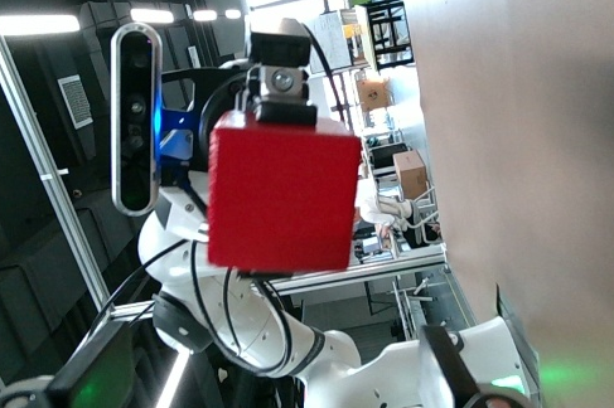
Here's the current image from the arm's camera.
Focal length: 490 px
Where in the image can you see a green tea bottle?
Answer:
green tea bottle not visible
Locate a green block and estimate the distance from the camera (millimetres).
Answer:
can't see any green block
